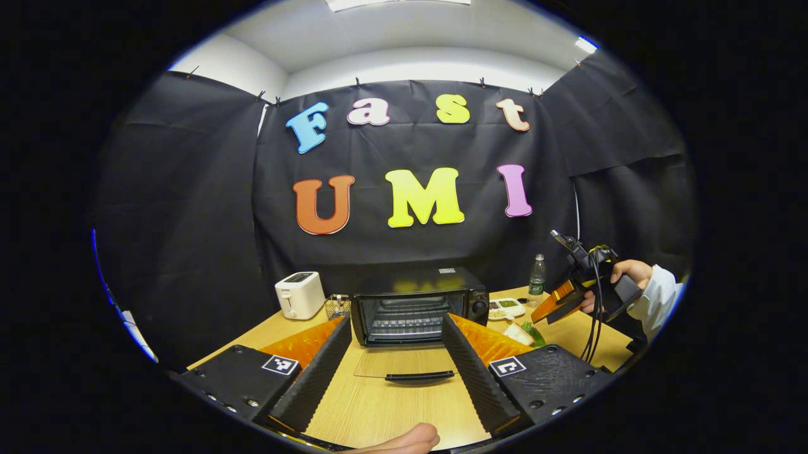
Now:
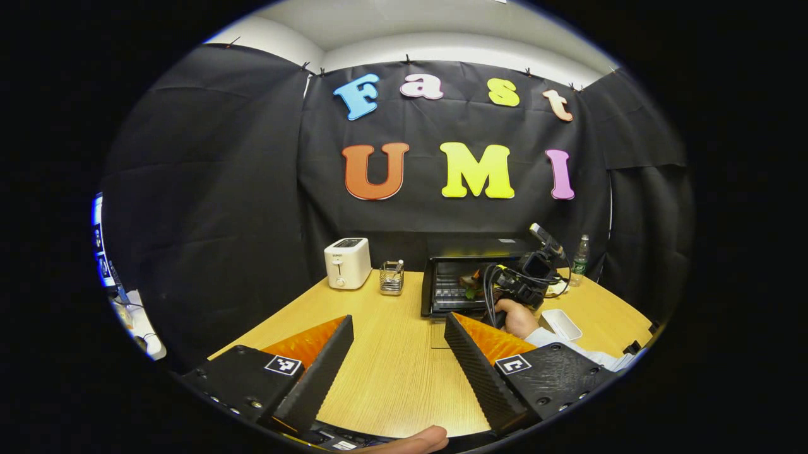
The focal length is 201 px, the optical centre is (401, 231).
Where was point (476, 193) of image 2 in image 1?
[423, 221]
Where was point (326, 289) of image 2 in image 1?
[282, 318]
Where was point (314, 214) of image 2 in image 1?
[272, 249]
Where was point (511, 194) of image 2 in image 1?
[461, 218]
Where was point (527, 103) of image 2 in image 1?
[478, 117]
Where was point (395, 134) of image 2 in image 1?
[341, 166]
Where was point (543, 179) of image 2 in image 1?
[496, 198]
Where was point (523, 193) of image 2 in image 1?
[474, 215]
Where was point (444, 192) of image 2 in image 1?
[391, 222]
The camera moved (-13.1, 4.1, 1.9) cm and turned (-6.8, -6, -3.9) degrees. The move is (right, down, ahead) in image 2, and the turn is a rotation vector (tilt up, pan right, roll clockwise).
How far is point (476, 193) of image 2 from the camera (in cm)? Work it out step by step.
Match in image 1: (423, 221)
Lens distortion: too large to triangulate
Depth by eye ≈ 79.6 cm
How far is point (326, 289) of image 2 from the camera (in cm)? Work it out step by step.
Match in image 1: (282, 318)
Lens distortion: too large to triangulate
Depth by eye ≈ 60.1 cm
